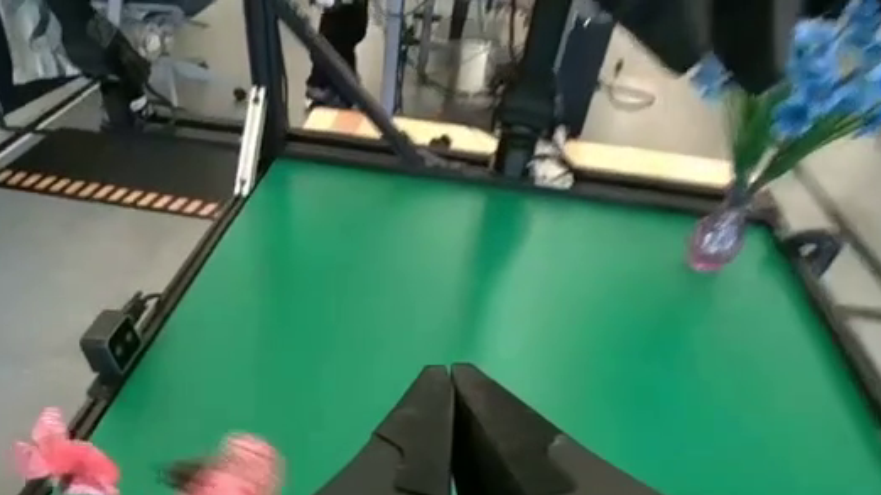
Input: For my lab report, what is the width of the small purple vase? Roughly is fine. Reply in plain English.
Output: 0.05 m
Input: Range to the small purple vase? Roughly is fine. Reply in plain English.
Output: Around 0.66 m.
